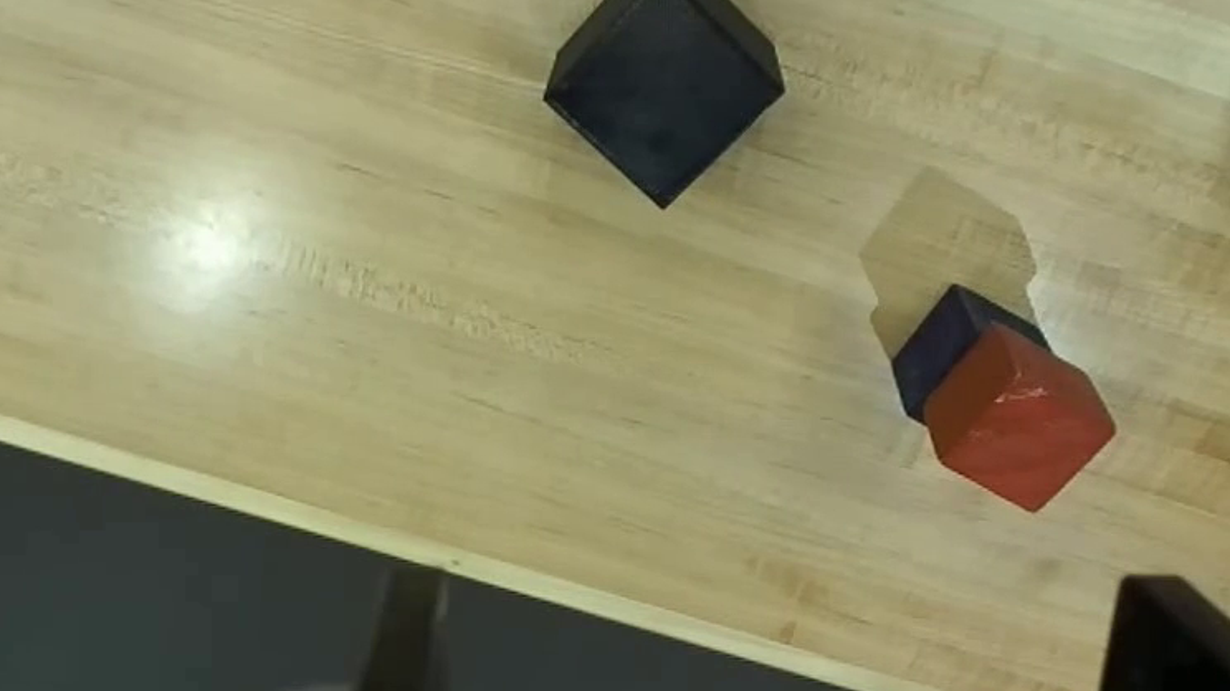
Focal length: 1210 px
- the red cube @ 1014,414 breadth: 6 cm
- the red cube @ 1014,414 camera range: 48 cm
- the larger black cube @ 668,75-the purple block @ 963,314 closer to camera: the larger black cube
